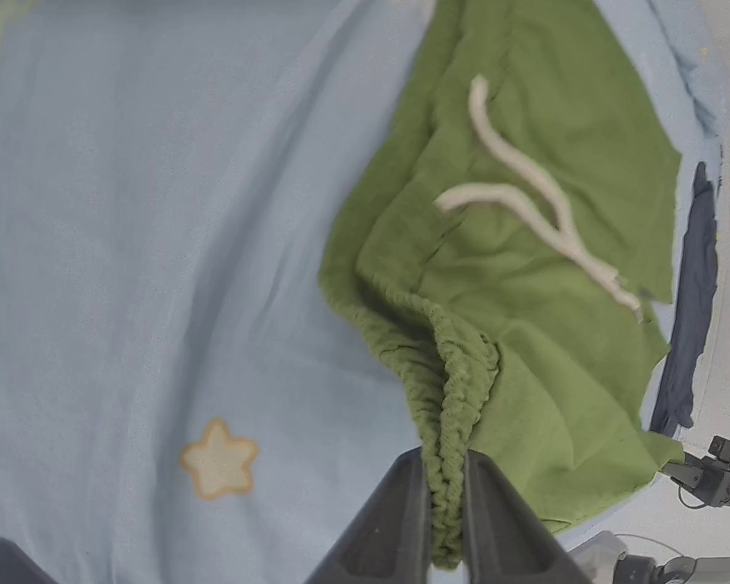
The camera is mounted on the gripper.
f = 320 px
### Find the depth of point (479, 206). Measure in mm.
Point (479, 206) sits about 145 millimeters away.

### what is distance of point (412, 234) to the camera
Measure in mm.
135 millimeters from the camera.

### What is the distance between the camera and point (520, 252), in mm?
160 millimeters or so.

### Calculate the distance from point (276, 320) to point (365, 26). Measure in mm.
~139 millimeters

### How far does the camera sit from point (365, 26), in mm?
I'd say 126 millimeters.

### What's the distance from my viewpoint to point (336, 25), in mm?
Somewhere near 120 millimeters.

